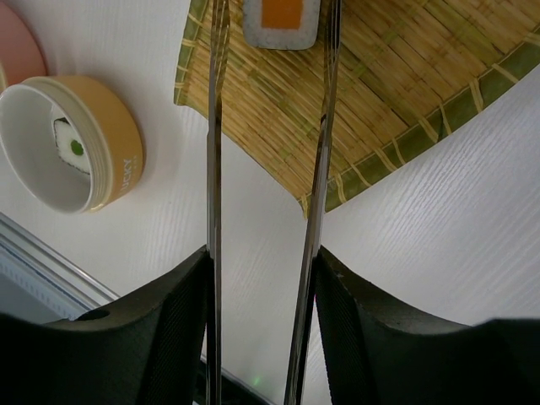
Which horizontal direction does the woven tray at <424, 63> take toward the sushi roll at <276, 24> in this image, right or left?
left

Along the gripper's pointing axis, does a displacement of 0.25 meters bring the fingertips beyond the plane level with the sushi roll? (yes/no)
yes

